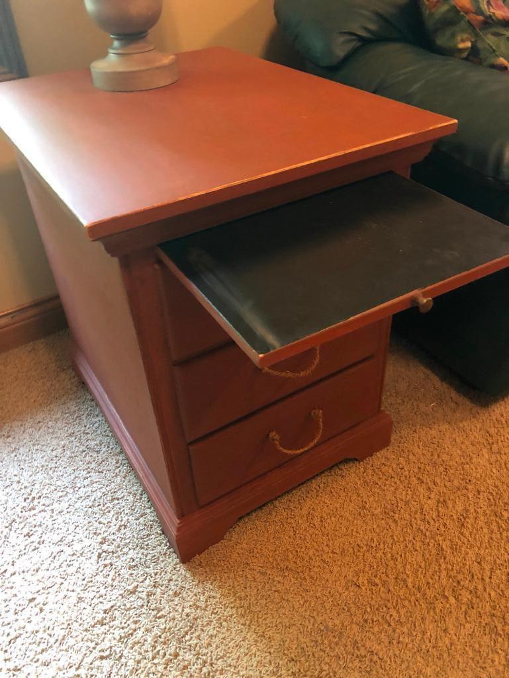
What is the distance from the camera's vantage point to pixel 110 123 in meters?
0.78

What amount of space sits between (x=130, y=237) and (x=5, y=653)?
69cm

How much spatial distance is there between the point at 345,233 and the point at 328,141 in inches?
5.4

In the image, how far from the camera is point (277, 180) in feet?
2.11

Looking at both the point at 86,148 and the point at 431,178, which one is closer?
the point at 86,148

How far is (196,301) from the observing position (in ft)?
2.36

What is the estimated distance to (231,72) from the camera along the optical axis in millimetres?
988

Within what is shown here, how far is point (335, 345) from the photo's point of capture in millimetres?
908

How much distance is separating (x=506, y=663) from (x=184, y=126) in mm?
920

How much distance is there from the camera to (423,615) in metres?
0.86

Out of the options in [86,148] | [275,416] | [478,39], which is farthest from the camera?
[478,39]

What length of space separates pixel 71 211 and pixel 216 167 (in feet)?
0.59

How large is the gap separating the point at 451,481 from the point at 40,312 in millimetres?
1084

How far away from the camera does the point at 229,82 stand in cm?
94

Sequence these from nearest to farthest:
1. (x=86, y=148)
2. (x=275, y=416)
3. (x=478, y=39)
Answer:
(x=86, y=148), (x=275, y=416), (x=478, y=39)

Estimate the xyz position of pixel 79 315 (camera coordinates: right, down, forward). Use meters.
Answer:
(-0.35, -0.05, 1.07)

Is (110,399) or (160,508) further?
(110,399)

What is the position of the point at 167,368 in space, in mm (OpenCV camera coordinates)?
(-123, 42, 760)

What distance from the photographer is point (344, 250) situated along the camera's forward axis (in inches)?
25.0

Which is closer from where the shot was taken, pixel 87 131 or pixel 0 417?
pixel 87 131

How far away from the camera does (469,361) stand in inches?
46.9

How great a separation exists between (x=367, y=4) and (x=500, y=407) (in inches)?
36.3

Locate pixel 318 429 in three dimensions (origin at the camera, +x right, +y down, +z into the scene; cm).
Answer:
(12, 17, 100)
